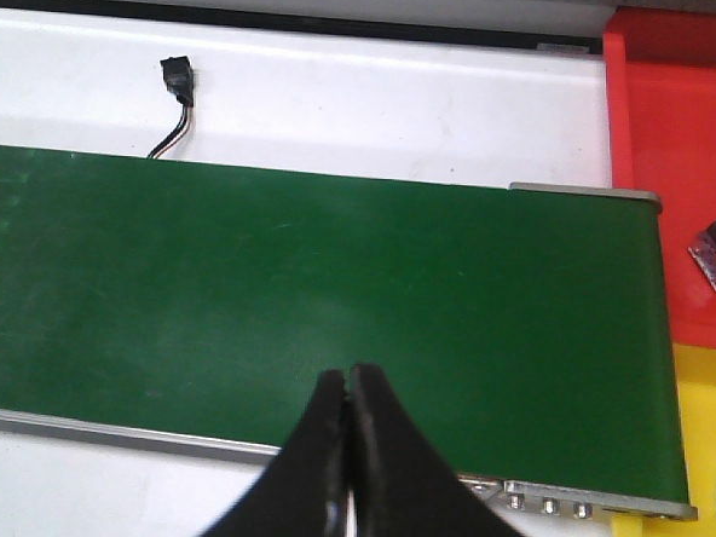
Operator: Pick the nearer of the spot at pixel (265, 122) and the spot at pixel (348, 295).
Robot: the spot at pixel (348, 295)
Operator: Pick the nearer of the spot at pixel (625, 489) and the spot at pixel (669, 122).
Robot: the spot at pixel (625, 489)
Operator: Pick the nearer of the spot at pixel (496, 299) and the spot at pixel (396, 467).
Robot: the spot at pixel (396, 467)
